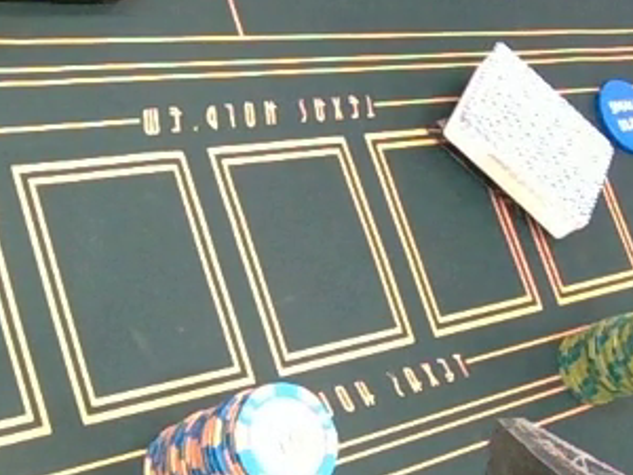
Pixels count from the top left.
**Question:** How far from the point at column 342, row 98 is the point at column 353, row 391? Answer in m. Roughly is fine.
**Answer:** 0.15 m

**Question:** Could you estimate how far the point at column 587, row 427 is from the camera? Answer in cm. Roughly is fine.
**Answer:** 48 cm

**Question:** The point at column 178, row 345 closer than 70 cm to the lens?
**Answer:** yes

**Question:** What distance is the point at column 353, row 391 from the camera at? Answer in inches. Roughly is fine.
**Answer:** 16 in

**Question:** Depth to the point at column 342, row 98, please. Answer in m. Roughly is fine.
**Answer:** 0.47 m

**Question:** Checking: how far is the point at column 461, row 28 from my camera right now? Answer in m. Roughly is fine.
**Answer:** 0.54 m

